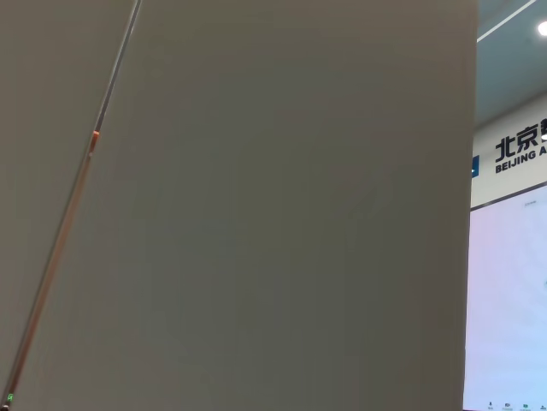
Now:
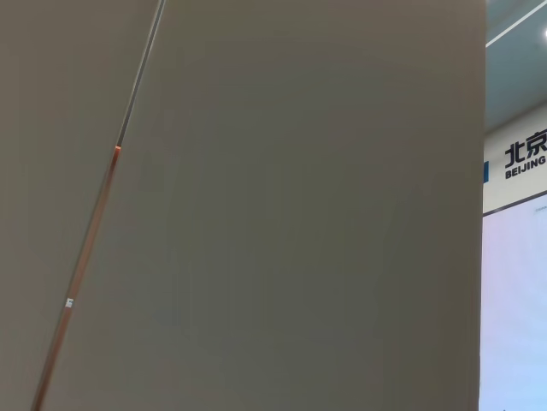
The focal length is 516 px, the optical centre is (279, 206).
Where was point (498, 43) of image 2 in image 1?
[490, 37]
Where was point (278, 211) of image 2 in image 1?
[261, 206]
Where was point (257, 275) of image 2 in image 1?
[239, 272]
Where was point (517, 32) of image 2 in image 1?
[509, 27]
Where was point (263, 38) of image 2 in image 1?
[248, 26]
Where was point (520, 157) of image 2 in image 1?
[511, 151]
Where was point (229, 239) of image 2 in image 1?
[210, 235]
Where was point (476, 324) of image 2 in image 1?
[463, 322]
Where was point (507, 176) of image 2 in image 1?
[497, 171]
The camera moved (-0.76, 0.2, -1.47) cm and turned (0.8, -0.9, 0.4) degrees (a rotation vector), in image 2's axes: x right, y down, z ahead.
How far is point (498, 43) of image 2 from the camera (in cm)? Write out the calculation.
Match in image 1: (490, 37)
Lens distortion: small
Corrected for the turn = (490, 37) rotated by (-0.8, 0.9, -0.4) degrees = (497, 42)
Shift in x = 497 - 498 = -1 px, too small to triangulate
Depth ≈ 468.1 cm
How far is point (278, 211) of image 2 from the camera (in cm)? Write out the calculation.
Match in image 1: (261, 206)
Lens distortion: small
Corrected for the turn = (261, 206) rotated by (-0.8, 0.9, -0.4) degrees = (269, 213)
Shift in x = 269 - 278 = -9 px, too small to triangulate
Depth ≈ 48.7 cm
